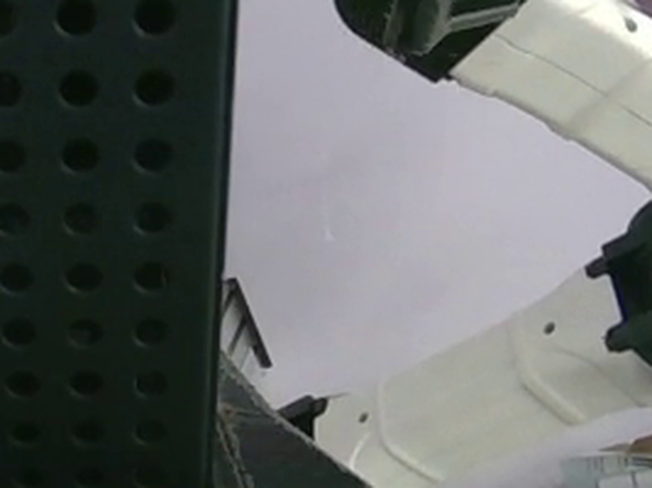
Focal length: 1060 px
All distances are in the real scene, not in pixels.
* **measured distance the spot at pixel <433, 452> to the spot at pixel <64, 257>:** 54.4 centimetres
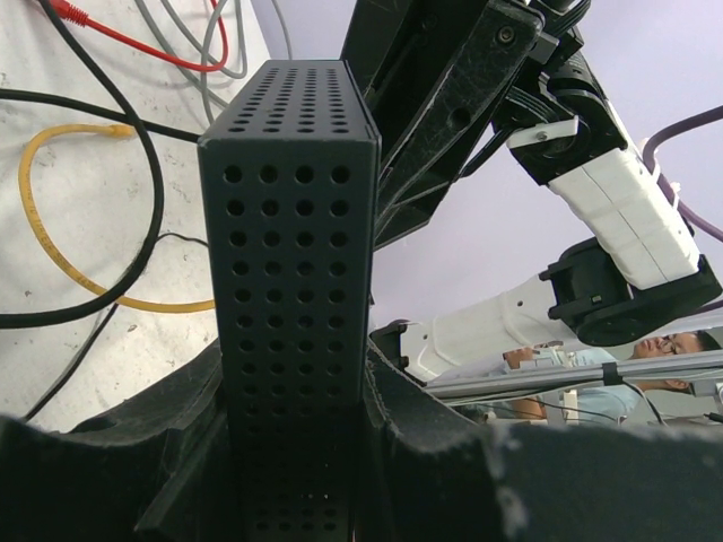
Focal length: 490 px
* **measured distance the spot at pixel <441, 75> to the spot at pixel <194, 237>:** 34.7 centimetres
